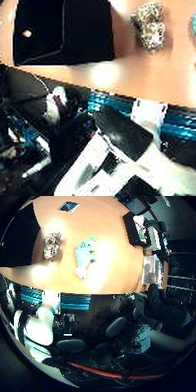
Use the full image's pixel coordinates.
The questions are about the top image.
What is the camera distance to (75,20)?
0.622ft

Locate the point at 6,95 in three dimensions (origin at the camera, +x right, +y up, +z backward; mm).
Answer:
(-3464, -48, -3267)

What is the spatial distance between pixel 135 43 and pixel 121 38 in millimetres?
60

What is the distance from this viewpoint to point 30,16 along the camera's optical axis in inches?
12.07

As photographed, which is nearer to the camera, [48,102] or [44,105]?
[48,102]

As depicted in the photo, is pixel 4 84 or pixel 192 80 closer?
pixel 192 80

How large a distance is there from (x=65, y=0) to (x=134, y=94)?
374mm

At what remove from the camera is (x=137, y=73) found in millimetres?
383

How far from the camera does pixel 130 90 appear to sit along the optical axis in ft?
1.354

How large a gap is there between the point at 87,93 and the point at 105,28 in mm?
1164

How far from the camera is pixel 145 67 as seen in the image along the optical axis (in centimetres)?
36.2

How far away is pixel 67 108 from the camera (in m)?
1.323

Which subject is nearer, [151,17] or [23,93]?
[151,17]

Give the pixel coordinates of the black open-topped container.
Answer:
(61, 17)

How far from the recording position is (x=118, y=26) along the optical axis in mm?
363

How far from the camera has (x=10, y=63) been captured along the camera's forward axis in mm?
976

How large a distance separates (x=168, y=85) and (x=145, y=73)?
0.311ft

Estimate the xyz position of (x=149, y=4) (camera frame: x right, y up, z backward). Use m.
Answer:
(0.167, 0.280, -0.233)
